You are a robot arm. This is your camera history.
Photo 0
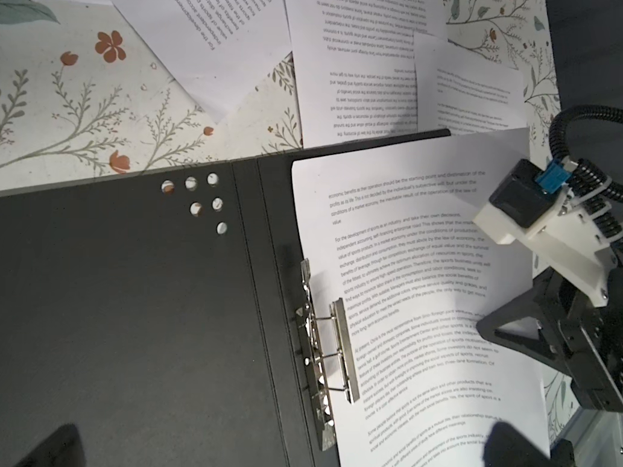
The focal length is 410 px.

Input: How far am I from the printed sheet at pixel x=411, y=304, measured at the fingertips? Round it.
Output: 30 centimetres
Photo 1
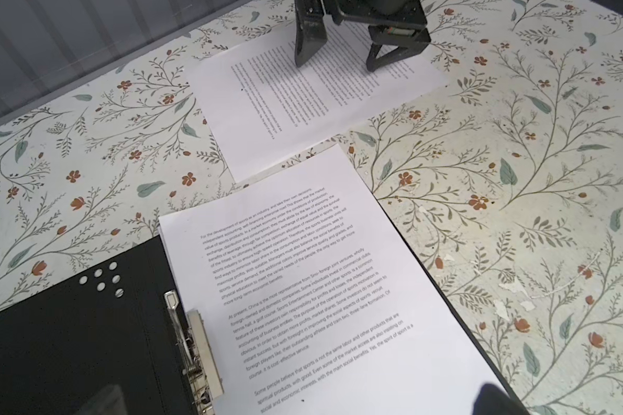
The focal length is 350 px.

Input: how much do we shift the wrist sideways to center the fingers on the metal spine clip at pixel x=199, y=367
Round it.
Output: Left 8 centimetres
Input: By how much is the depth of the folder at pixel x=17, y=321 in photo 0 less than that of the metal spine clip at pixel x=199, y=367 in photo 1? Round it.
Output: 10 centimetres
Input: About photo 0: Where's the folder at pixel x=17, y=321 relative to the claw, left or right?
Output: Left
